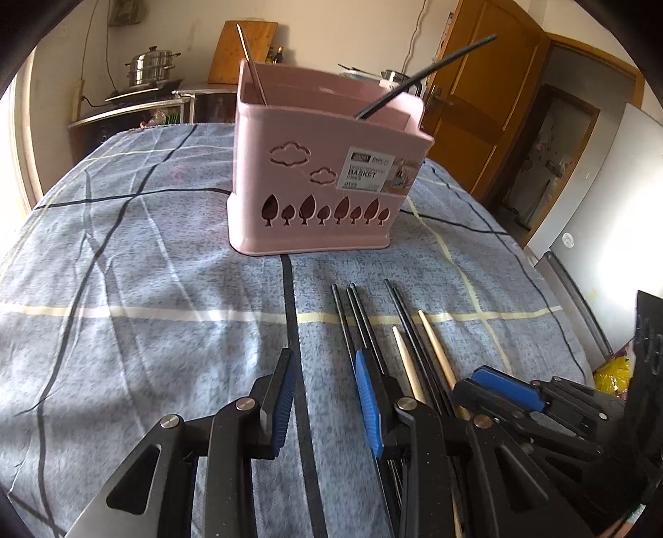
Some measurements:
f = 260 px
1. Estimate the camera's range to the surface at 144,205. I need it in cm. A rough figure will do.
19
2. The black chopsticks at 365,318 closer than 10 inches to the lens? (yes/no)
yes
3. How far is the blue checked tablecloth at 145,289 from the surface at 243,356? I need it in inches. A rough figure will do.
3
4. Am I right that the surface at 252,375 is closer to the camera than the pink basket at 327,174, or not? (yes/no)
yes
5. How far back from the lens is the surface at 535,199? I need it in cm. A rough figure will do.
265
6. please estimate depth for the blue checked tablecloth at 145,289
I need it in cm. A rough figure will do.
14
